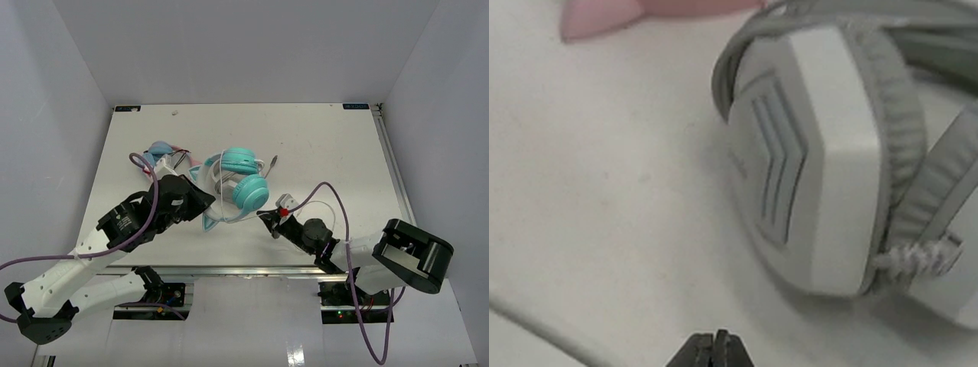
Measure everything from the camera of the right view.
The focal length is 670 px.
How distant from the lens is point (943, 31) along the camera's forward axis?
263 millimetres

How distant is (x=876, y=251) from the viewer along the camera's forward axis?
0.22 meters

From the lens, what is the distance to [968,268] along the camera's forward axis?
0.660 ft

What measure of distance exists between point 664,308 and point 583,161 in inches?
3.92

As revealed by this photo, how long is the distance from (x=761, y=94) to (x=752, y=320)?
9.1 cm

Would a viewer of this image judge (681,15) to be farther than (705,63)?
Yes

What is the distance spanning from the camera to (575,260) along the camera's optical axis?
29.5 cm

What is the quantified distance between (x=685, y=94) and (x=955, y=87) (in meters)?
0.15

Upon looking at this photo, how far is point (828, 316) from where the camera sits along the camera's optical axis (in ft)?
0.90

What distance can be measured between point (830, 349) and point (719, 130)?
0.455 ft

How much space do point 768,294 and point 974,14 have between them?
0.444 feet

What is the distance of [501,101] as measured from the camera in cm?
37.2

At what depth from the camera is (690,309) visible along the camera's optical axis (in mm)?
277

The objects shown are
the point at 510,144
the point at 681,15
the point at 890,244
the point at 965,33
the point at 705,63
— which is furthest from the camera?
the point at 681,15

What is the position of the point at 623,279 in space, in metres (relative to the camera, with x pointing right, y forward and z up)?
(-0.048, 0.288, -0.042)

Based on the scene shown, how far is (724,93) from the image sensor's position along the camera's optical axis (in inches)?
12.07

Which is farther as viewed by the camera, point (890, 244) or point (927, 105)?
point (927, 105)

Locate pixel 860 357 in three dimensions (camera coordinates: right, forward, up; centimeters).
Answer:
(5.1, 26.1, -7.0)

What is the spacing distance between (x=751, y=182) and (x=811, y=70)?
45 millimetres

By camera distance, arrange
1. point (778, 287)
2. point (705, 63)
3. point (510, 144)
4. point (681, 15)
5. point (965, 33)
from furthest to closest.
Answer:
point (681, 15), point (705, 63), point (510, 144), point (778, 287), point (965, 33)

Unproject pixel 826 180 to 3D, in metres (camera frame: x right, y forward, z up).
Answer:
(0.030, 0.215, 0.001)

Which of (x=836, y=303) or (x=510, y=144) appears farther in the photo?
(x=510, y=144)

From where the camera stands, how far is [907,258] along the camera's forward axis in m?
0.20
